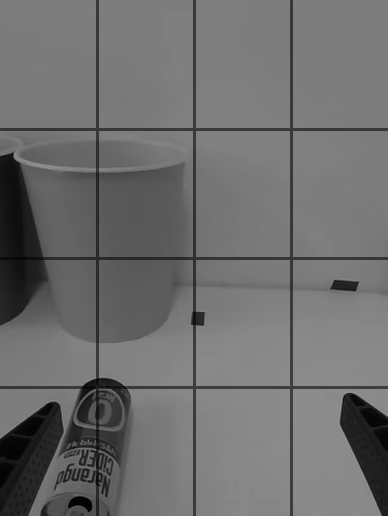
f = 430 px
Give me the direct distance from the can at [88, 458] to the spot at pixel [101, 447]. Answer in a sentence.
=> The actual distance between the can at [88, 458] and the spot at pixel [101, 447] is close to 0.015 m.
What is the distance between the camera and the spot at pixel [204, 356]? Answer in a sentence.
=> From the viewpoint of this photo, the spot at pixel [204, 356] is 0.532 m away.
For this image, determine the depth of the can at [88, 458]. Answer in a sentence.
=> From the lens, the can at [88, 458] is about 0.318 m away.
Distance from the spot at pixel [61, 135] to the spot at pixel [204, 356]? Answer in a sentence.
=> The estimated distance from the spot at pixel [61, 135] to the spot at pixel [204, 356] is 0.368 m.
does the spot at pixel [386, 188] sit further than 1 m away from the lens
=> no
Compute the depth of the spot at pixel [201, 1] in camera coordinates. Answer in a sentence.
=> The camera is separated from the spot at pixel [201, 1] by 0.545 m.
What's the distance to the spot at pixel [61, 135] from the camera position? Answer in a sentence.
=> The spot at pixel [61, 135] is at a depth of 0.615 m.
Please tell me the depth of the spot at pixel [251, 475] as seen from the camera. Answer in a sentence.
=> In camera coordinates, the spot at pixel [251, 475] has a depth of 0.368 m.
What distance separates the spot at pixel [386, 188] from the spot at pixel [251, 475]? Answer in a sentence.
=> The actual distance between the spot at pixel [386, 188] and the spot at pixel [251, 475] is close to 0.476 m.
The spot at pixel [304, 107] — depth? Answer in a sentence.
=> The range from the camera to the spot at pixel [304, 107] is 0.599 m.
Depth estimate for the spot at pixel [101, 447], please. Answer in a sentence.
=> In this image, the depth of the spot at pixel [101, 447] is roughly 0.332 m.
